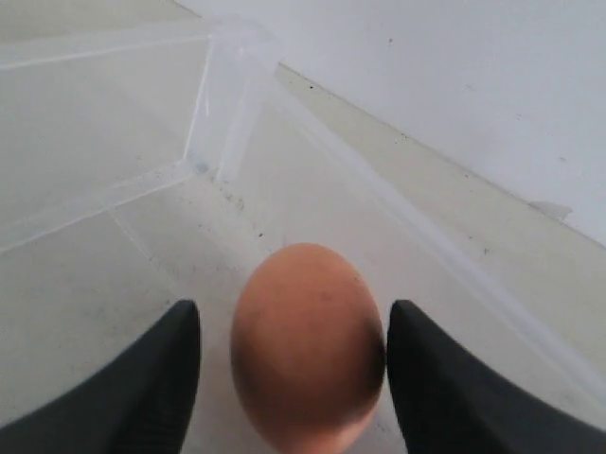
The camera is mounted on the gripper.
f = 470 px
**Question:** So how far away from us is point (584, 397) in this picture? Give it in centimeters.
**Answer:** 19 cm

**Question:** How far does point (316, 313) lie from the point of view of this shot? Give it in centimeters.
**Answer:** 12 cm

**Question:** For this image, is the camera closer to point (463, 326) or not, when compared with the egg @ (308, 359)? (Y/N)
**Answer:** N

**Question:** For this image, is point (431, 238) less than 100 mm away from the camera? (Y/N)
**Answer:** N

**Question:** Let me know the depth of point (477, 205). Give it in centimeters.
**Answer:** 27 cm

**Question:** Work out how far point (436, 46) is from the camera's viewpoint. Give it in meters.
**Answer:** 0.25 m

